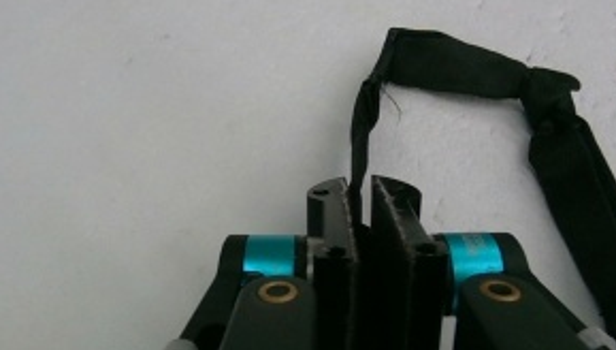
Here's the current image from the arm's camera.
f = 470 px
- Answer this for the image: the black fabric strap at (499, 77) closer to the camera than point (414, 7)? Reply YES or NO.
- YES
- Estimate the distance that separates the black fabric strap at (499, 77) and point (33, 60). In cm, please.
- roughly 14.0 centimeters
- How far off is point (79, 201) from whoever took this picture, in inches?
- roughly 4.7 inches
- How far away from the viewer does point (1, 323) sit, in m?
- roughly 0.101 meters
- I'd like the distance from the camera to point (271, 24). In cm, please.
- roughly 15.8 centimeters
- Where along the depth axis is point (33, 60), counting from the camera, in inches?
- roughly 5.7 inches
